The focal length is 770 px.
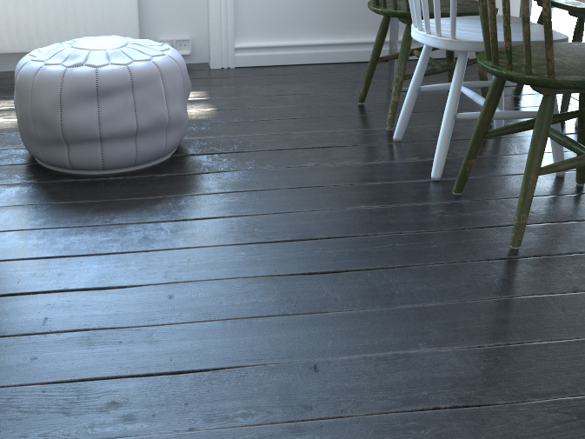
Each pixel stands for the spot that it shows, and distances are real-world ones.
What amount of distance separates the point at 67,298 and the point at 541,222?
1.29 meters

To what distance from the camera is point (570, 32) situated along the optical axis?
4.51 metres

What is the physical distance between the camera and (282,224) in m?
2.15

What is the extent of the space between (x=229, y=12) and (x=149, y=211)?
1.76 metres

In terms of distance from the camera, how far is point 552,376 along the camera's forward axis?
1.56 metres

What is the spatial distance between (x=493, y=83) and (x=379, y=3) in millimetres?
849

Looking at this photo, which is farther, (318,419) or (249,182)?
(249,182)

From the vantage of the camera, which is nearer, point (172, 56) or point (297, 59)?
point (172, 56)

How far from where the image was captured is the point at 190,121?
2984mm

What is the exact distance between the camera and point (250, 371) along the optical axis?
5.07 feet

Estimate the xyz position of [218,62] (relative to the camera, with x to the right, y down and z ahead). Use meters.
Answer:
(-0.37, -0.78, 3.75)

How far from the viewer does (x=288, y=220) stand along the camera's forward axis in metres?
2.17

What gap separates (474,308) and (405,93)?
176cm

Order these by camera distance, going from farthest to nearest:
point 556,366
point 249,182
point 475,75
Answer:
1. point 475,75
2. point 249,182
3. point 556,366

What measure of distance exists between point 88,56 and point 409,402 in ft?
5.03

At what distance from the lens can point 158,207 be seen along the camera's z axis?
7.35ft

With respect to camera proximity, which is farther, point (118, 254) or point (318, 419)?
point (118, 254)

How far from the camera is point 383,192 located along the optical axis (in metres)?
2.36

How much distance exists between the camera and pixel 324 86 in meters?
3.47

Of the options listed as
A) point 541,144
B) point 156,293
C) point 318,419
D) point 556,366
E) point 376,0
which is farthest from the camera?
point 376,0

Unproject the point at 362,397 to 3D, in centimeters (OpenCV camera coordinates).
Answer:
(13, 33, 148)

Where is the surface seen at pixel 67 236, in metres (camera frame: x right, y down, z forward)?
(-0.61, 0.05, 2.06)

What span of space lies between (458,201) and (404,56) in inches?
29.4
